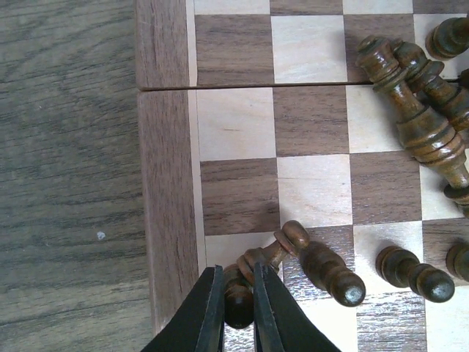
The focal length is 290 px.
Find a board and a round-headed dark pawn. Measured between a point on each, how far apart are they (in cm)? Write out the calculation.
Board: pixel (266, 131), depth: about 11.6 cm
Round-headed dark pawn: pixel (458, 254), depth: about 11.8 cm
Offset across the image: about 9.5 cm
Depth offset = 11.8 - 11.6 = 0.2 cm
Distance = sqrt(offset across the image^2 + depth offset^2) = sqrt(9.5^2 + 0.2^2) = 9.5 cm
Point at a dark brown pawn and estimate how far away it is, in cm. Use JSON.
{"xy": [398, 265], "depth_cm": 11.0}
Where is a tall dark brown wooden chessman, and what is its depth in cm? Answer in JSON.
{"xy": [427, 136], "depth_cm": 10.4}
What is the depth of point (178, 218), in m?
0.114
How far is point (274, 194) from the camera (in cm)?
11.6
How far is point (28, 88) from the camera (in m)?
0.134
